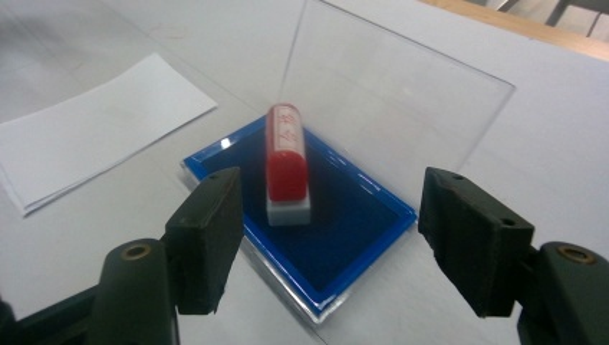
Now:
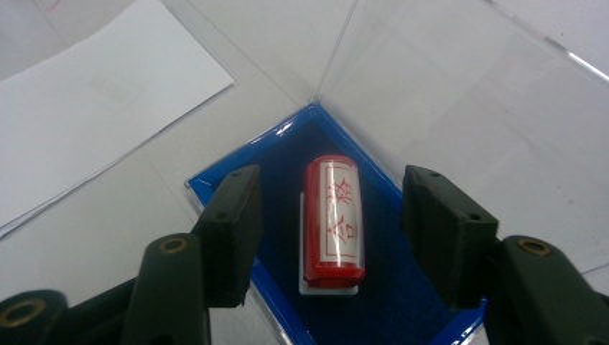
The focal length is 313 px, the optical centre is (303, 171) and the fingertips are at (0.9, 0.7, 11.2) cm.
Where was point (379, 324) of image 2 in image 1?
[330, 239]
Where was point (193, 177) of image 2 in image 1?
[187, 157]
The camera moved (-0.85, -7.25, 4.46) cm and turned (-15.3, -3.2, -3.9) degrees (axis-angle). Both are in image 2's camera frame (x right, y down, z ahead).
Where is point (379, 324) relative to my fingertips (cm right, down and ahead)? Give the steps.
Same point in image 1: (330, 239)
Lens distortion: small
Without the rotation = (330, 239) rotated by (15.3, 3.2, 3.9) degrees = (345, 157)
Parallax in y = 157 - 324 = -167 px
Pixels from centre = 157 - 171 = -14 px
Depth = (focal length × move down - pixels from centre × move ahead) / parallax = (313 × (-7.25) - (-14) × 4.46) / (-167) = (-2269.25 - (-62.44)) / (-167) = -2206.81 / (-167) = 13.2 cm
Right of the camera = (x - centre x) × depth / focal length = (379 - 303) × 13.2 / 313 = 3.2 cm
Down from the camera = (y - centre y) × depth / focal length = (324 - 171) × 13.2 / 313 = 6.5 cm
Offset = (right, down, depth) - fingertips = (3.2, 6.5, 13.2) - (0.9, 0.7, 11.2) = (2.3, 5.8, 2.0) cm
Between the fingers? no
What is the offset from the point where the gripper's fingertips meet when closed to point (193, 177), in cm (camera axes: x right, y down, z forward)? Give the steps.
Same point in image 1: (187, 157)
Lens distortion: small
Without the rotation = (187, 157) rotated by (15.3, 3.2, 3.9) degrees = (205, 64)
Parallax in y = 64 - 177 = -113 px
Pixels from centre = 64 - 171 = -107 px
Depth = (focal length × move down - pixels from centre × move ahead) / parallax = (313 × (-7.25) - (-107) × 4.46) / (-113) = (-2269.25 - (-477.22)) / (-113) = -1792.03 / (-113) = 15.9 cm
Right of the camera = (x - centre x) × depth / focal length = (193 - 303) × 15.9 / 313 = -5.6 cm
Down from the camera = (y - centre y) × depth / focal length = (177 - 171) × 15.9 / 313 = 0.3 cm
Offset = (right, down, depth) - fingertips = (-5.6, 0.3, 15.9) - (0.9, 0.7, 11.2) = (-6.5, -0.4, 4.7) cm
Between the fingers? no
